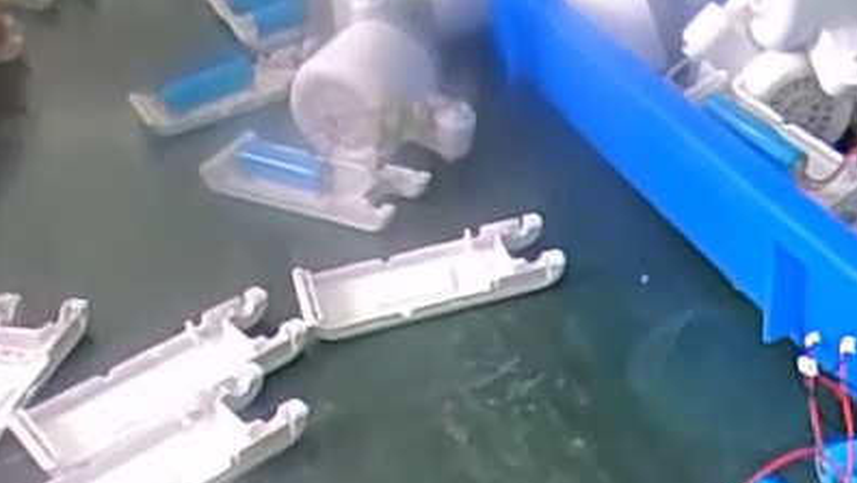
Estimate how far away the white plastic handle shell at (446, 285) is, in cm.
50.0
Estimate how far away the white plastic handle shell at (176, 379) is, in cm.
46.0
